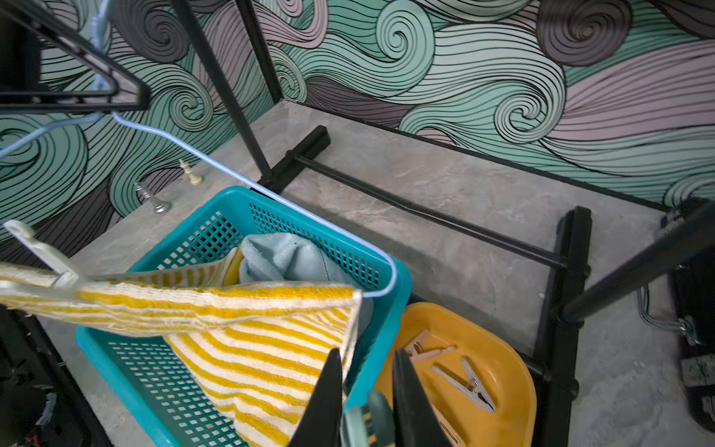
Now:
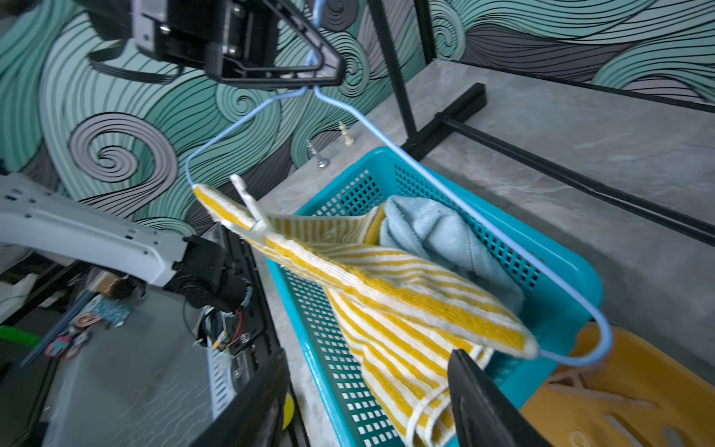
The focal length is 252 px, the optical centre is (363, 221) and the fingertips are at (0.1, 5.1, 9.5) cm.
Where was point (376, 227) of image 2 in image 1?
[234, 270]
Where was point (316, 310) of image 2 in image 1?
[169, 383]
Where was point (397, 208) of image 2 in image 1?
[255, 247]
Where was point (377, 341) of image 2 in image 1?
[249, 387]
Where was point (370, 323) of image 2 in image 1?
[238, 371]
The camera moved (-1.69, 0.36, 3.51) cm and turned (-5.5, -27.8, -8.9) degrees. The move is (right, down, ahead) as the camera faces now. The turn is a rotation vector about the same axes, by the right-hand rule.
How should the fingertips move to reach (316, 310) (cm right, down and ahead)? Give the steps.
In image 1: (169, 383)
Lens distortion: small
Without the rotation = (169, 383) rotated by (5.5, 27.8, 8.9) degrees = (309, 306)
Shift in x = 309 - 316 = -7 px, too small to triangulate
Depth ~ 34.7 cm
Right of the camera ~ -6.6 cm
Down from the camera ~ 11.5 cm
From the fingertips = (right, down, depth) - fingertips = (-6.6, 11.5, 34.7) - (0.1, 5.1, 9.5) = (-6.7, 6.4, 25.2) cm
Between the fingers? no
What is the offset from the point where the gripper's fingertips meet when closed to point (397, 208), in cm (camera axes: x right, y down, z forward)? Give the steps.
In image 1: (255, 247)
Lens distortion: small
Without the rotation = (255, 247) rotated by (5.5, 27.8, 8.9) degrees = (382, 215)
Shift in x = 382 - 397 = -15 px
Pixels from centre = 382 - 363 = 19 px
Depth = (focal length * move right - pixels from centre * move ahead) / shift = (252 * (-1.69) - 19 * 3.51) / (-15) = (-425.88 - 66.69) / (-15) = -492.57 / (-15) = 32.8 cm
Right of the camera ~ 4.5 cm
Down from the camera ~ -1.5 cm
From the fingertips = (right, down, depth) - fingertips = (4.5, -1.5, 32.8) - (0.1, 5.1, 9.5) = (4.4, -6.6, 23.3) cm
Between the fingers? no
